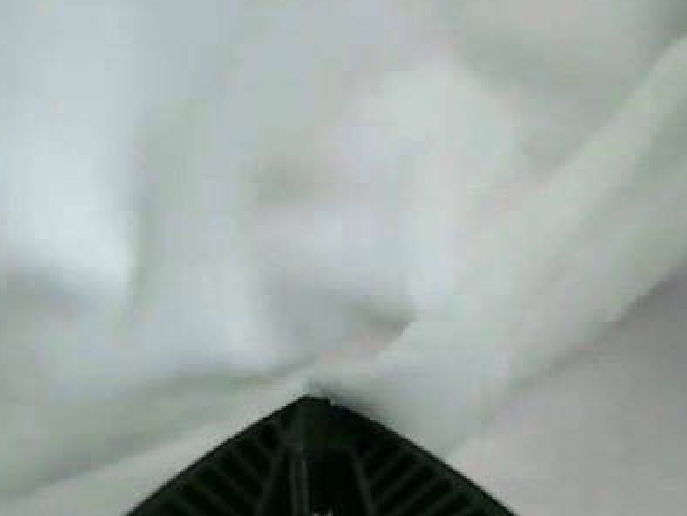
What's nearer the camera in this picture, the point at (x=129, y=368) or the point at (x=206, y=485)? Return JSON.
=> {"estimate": "point at (x=206, y=485)"}
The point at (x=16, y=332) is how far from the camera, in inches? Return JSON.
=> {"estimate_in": 5.5}
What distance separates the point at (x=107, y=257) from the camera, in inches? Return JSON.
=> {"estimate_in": 5.5}
